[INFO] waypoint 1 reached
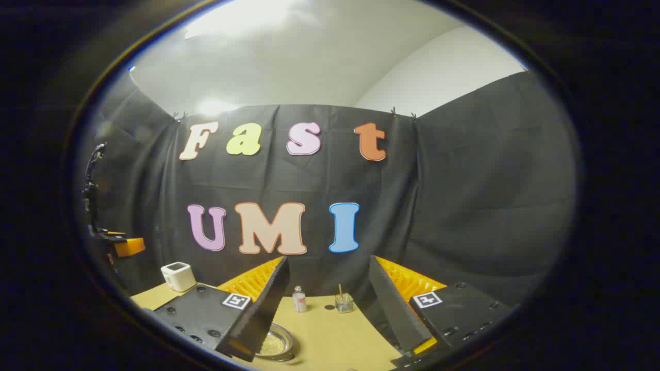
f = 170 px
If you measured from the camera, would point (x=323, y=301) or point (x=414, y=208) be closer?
point (x=323, y=301)
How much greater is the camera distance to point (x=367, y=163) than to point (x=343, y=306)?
around 36.5 centimeters
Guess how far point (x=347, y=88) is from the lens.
around 193.9 centimeters
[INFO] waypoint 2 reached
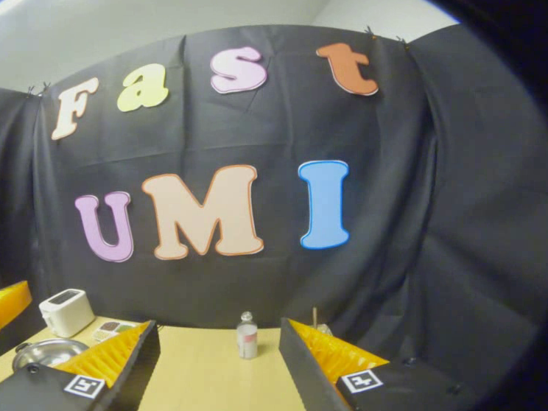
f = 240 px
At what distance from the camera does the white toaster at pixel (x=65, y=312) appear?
around 53.9 centimeters
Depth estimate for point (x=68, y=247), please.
around 65.4 centimeters
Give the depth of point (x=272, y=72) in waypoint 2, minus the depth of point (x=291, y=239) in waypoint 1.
-10.8 centimeters
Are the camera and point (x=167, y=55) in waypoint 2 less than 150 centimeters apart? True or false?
true
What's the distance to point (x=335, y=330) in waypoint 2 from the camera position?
around 78.3 centimeters
